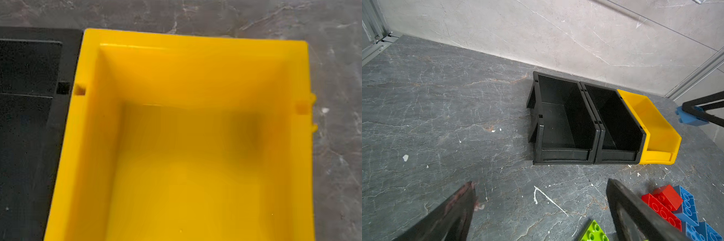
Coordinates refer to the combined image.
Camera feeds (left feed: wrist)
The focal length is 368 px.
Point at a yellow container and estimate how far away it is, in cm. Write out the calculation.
Location: (298, 152)
Opposite edges: (62, 153), (312, 189)
Span in pixels = sqrt((312 - 62)^2 + (189 - 153)^2) = 253 px
True span: about 11.8 cm
Distance from the camera = focal length * true span / span in pixels = 368 * 11.8 / 253 = 17.2 cm
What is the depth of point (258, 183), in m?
0.237
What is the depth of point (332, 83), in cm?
25.9
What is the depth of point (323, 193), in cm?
23.5
